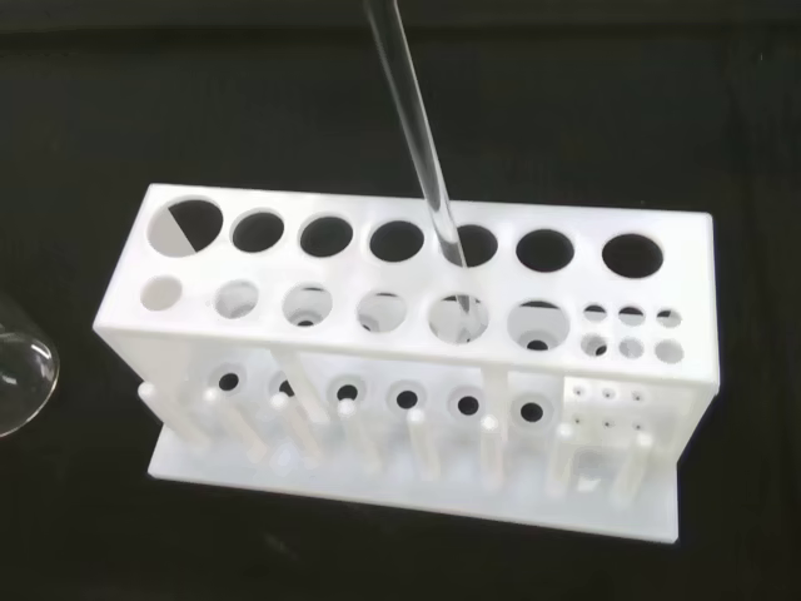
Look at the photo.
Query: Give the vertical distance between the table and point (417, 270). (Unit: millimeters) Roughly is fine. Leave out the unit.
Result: 89
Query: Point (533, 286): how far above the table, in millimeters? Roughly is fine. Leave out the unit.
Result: 90
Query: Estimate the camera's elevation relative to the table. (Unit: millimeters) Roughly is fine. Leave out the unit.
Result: 330
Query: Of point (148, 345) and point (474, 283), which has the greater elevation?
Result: point (474, 283)
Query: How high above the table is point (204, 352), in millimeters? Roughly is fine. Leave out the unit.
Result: 17
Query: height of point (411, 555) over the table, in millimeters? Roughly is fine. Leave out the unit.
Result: 0
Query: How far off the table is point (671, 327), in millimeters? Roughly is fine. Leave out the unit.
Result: 87
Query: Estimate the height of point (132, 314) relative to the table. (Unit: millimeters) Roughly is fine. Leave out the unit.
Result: 89
